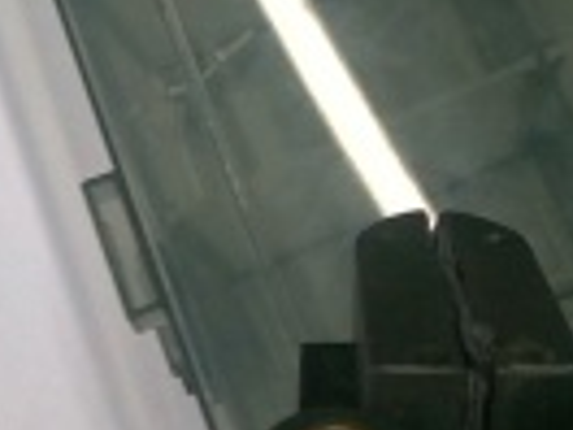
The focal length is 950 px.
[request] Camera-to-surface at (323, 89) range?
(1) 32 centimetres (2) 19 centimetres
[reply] (2)
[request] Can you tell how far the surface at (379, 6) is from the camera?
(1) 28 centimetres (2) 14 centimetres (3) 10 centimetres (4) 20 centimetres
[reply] (4)
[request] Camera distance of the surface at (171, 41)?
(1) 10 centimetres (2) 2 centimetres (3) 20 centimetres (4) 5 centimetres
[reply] (3)
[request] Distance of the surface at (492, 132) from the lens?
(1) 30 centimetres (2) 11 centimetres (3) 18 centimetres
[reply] (3)
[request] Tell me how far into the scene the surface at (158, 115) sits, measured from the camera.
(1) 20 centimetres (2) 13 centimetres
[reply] (1)
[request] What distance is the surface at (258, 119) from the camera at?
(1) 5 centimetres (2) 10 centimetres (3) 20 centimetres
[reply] (3)
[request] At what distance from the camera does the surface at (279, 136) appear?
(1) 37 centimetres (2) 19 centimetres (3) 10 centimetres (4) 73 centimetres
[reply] (2)
